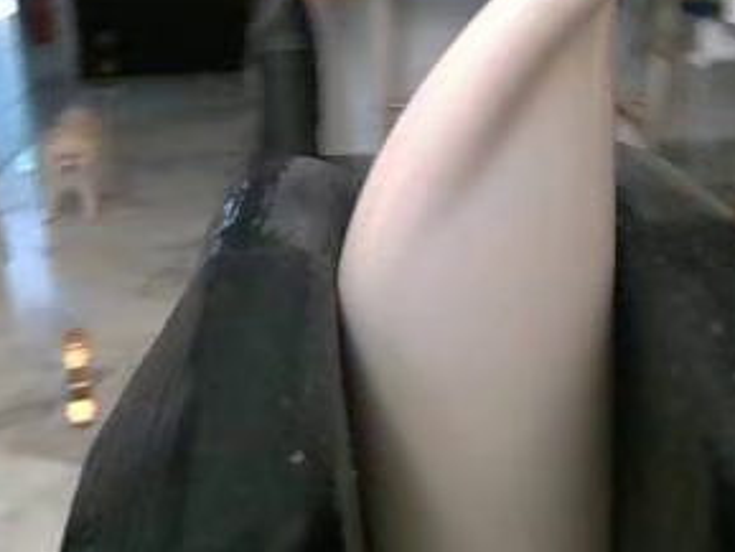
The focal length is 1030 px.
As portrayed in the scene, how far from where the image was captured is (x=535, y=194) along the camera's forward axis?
0.214ft

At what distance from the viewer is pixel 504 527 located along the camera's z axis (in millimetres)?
74

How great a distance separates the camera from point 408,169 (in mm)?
66

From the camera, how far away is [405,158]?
66 millimetres

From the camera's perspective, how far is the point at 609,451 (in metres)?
0.075

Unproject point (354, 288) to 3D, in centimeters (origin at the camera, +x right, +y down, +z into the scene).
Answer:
(-0.1, 0.1, 7.1)

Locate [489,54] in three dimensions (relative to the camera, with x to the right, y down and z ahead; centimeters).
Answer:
(0.7, -1.3, 6.2)

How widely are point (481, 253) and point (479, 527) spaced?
0.069ft

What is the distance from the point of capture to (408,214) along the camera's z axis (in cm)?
6.6

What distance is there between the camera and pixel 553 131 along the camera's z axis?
65mm

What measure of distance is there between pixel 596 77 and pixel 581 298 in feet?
0.048

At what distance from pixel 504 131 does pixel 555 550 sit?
3.2 centimetres

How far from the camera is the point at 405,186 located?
0.217ft

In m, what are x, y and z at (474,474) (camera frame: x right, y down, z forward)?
(0.007, 0.014, 0.073)

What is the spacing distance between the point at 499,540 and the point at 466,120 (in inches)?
1.21

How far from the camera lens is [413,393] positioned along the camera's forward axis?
72mm
